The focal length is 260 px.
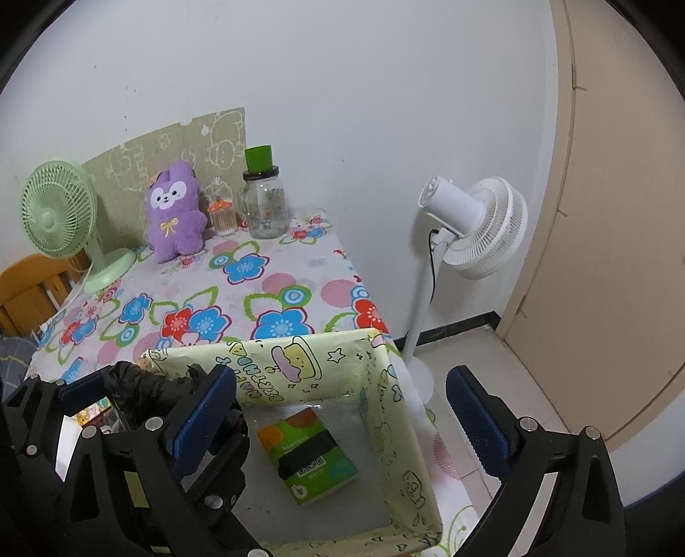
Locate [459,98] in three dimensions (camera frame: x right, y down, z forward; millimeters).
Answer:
(335, -548, 534)

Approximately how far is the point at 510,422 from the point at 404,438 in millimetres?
79

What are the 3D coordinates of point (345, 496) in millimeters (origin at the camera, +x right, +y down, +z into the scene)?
(4, 164, 167)

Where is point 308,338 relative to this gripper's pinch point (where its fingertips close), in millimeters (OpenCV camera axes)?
(-24, -4, 56)

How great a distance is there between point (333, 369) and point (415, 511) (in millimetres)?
125

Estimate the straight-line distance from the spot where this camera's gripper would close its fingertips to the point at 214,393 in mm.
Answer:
64

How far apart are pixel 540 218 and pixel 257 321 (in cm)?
108.8

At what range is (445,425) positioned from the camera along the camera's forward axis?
901 millimetres

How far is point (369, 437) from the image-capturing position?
0.210 metres

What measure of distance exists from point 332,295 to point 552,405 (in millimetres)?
1241

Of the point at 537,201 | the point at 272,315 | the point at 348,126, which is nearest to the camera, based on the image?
the point at 272,315

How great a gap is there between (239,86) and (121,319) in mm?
535

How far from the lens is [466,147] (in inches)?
25.03

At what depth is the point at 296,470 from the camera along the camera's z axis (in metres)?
0.162

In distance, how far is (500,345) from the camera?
117.9 cm

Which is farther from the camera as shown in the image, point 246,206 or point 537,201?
point 537,201

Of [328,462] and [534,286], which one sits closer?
[328,462]

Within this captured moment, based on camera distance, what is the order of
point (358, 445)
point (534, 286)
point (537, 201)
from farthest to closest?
point (534, 286) → point (537, 201) → point (358, 445)

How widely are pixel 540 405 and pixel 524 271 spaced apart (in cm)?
63.5

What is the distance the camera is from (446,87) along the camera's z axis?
0.511 meters

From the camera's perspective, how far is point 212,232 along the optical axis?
558 mm

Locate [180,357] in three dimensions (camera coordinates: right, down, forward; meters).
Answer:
(-0.124, 0.050, 0.174)

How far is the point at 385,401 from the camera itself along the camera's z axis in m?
0.156

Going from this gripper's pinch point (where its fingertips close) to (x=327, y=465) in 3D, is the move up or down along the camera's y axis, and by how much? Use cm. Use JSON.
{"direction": "down", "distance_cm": 9.1}

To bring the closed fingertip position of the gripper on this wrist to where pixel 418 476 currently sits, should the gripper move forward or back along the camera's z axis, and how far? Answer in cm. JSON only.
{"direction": "back", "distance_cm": 2.0}

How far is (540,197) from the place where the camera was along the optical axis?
0.800 meters

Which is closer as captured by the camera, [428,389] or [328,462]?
[328,462]
